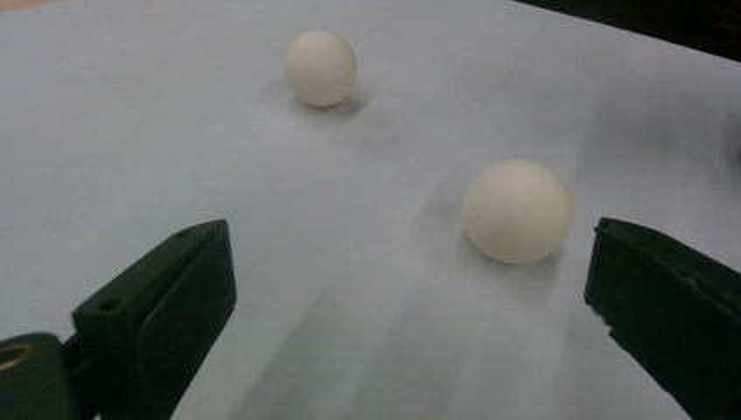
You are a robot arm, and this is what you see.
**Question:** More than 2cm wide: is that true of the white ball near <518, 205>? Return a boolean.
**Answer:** True

